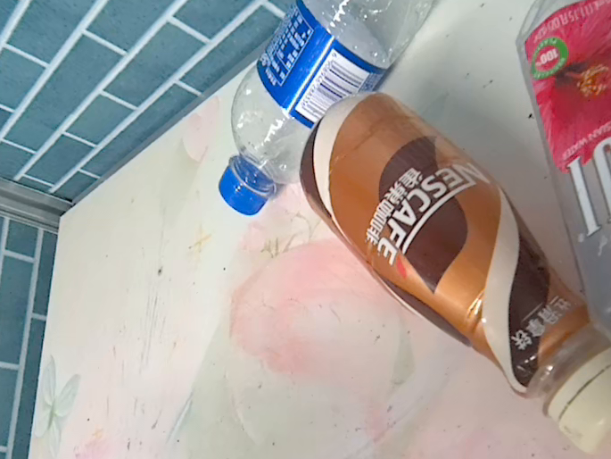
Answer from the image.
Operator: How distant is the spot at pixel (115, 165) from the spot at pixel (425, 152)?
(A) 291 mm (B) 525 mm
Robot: B
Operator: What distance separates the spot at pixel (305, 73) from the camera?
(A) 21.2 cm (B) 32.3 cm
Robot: B
